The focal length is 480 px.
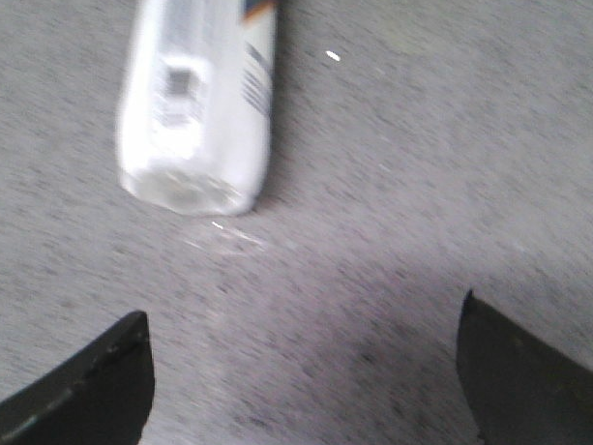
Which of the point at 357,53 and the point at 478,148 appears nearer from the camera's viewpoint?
the point at 478,148

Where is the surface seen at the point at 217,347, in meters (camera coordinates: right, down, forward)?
(-0.041, 0.064, 0.247)

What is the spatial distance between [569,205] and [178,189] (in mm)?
206

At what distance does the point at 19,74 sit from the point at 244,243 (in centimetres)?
19.9

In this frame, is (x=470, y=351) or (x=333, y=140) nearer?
(x=470, y=351)

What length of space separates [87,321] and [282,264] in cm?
10.8

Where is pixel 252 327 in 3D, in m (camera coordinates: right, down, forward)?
(-0.023, 0.054, 0.249)

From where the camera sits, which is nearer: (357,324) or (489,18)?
(357,324)

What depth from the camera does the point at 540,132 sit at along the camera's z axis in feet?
0.90

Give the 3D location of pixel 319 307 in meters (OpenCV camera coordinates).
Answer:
(0.012, 0.044, 0.250)

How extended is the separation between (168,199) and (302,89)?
0.11m

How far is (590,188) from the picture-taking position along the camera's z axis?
0.855 feet

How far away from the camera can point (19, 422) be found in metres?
0.07

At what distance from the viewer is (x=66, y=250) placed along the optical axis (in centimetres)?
27.1

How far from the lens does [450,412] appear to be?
0.23 metres

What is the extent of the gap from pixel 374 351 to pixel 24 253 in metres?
0.20

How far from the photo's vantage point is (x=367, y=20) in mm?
312

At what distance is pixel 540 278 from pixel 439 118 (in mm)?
105

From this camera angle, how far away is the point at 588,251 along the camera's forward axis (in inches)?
9.81

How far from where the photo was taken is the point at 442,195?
0.870 ft

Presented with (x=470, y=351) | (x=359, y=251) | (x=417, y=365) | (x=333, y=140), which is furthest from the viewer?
(x=333, y=140)

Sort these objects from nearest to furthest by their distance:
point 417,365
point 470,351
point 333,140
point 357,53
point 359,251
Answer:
point 470,351 < point 417,365 < point 359,251 < point 333,140 < point 357,53

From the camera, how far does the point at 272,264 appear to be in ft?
0.85
